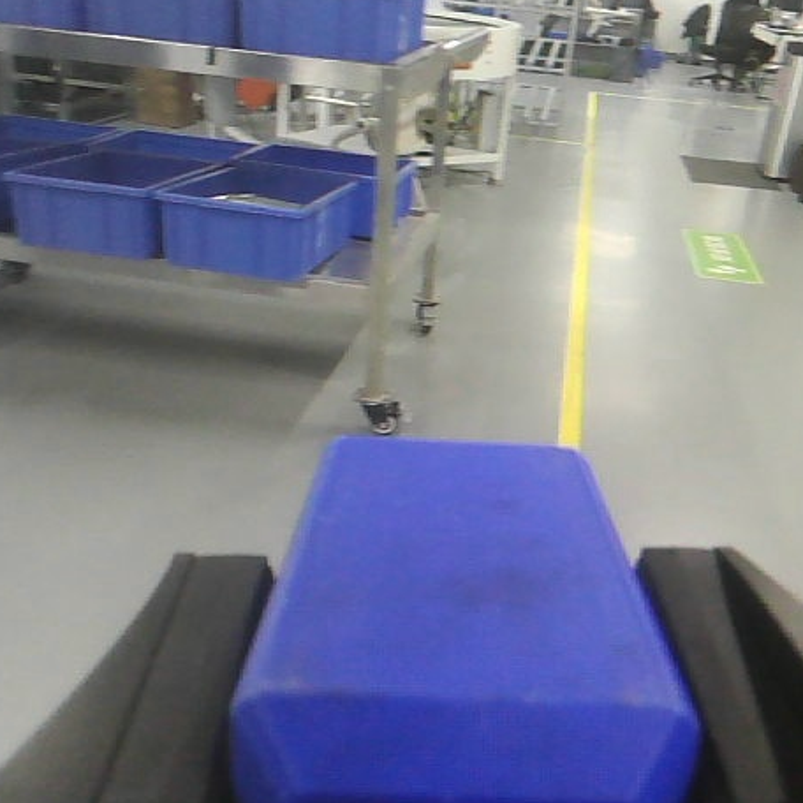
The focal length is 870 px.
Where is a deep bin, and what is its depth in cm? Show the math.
Pixel: (326, 18)
Edges: (242, 21), (421, 21)
Span in the image = 421 - 242 = 179 px
Real span ~ 40.5 cm
Distance = focal length * real span / span in the image = 870 * 40.5 / 179 = 196.8 cm
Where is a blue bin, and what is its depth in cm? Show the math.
Pixel: (460, 661)
Edges: (259, 631), (661, 631)
Span in the image = 661 - 259 = 402 px
Real span ~ 4.1 cm
Distance = focal length * real span / span in the image = 870 * 4.1 / 402 = 8.9 cm
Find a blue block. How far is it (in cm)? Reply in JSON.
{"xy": [316, 155], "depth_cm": 238.4}
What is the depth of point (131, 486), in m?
1.838
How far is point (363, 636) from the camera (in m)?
0.088
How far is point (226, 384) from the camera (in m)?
2.318
